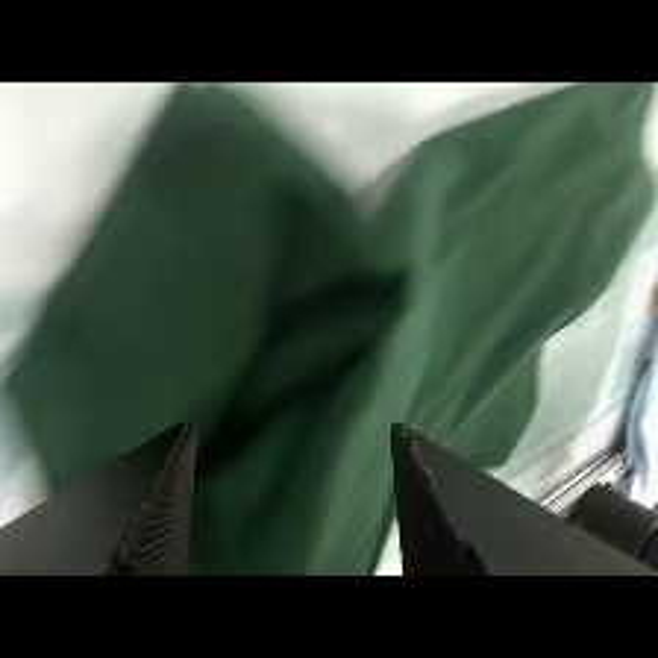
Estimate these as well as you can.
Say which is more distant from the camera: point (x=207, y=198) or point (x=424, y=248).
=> point (x=424, y=248)
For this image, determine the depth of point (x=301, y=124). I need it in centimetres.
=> ~30.6 cm
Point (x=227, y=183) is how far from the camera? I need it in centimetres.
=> ~28.9 cm
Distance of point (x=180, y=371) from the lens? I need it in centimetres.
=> ~30.6 cm
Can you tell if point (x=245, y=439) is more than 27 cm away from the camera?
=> yes
